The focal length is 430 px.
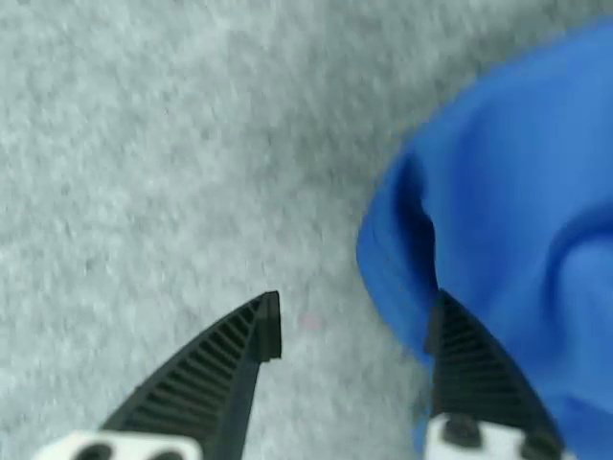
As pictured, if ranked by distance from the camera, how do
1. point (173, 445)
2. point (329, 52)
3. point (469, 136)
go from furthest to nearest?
point (329, 52) > point (469, 136) > point (173, 445)

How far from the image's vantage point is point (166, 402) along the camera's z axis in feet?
0.285

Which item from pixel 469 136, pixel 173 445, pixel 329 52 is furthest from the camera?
pixel 329 52

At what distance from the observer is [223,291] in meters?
0.195

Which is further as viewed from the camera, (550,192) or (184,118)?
(184,118)

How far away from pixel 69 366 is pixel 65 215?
2.77 inches

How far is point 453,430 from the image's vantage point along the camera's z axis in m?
0.075

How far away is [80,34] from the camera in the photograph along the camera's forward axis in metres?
0.194

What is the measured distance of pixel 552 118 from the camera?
12.9cm

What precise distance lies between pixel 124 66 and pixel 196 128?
0.043 m

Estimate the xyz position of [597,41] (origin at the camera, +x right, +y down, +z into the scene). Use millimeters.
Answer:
(80, -51, 117)

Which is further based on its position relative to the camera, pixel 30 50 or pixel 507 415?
pixel 30 50

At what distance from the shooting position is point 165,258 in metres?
0.196

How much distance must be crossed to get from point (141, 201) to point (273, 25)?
0.319ft

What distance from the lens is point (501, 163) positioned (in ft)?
0.424

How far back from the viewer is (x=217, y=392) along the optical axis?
90 mm

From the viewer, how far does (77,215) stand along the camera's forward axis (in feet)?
0.650

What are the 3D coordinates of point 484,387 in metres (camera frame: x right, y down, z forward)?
(0.036, 0.032, 0.088)

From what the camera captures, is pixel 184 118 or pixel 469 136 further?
pixel 184 118

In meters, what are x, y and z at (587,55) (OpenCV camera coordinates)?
(0.079, -0.049, 0.121)

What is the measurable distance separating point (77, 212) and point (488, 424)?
7.35 inches

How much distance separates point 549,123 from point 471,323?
6.6cm

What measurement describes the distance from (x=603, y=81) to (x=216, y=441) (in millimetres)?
135
